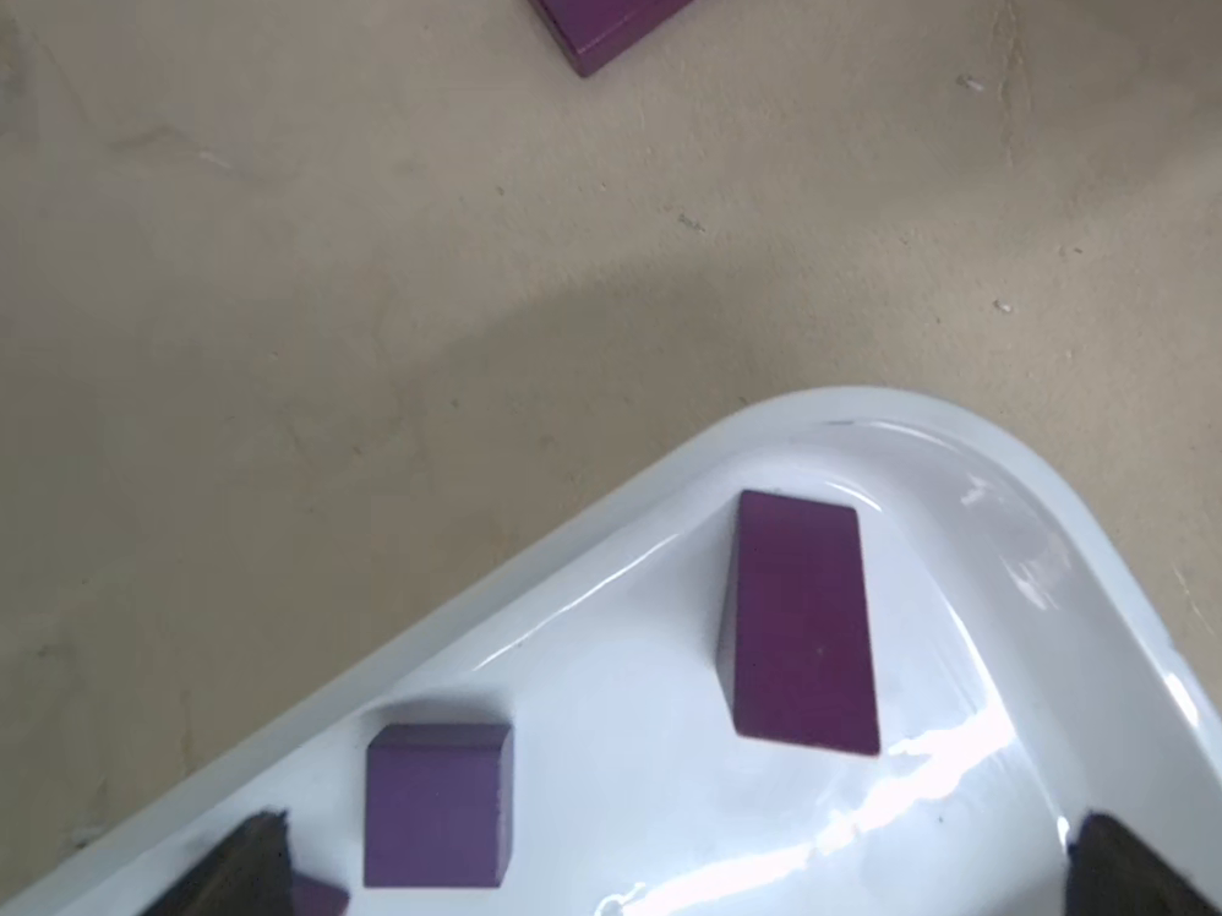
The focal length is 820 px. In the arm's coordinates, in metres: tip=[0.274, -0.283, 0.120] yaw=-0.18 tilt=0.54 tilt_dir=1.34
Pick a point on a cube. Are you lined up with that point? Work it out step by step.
Cube: at (801, 690)
Going straight down, the gripper lands at: (674, 639)
Offset right in the picture ≈ 0.026 m
Offset up in the picture ≈ -0.001 m
Picture right, in the arm's axes = (cos(yaw), sin(yaw)) = (cos(-0.18), sin(-0.18)) = (0.984, -0.179)
Picture up, in the arm's axes = (-sin(yaw), cos(yaw)) = (0.179, 0.984)
Move = offset right × picture right + offset up × picture up = 0.026 × (0.984, -0.179) + (-0.001) × (0.179, 0.984) = (0.025, -0.006) m
New position = tip + move = (0.274, -0.283) + (0.025, -0.006) = (0.299, -0.289) m
Length of the move = √(0.025² + (-0.006)²) = 0.026 m
Lined up (within 0.02 m)? 0.026 ≥ 0.02, so no
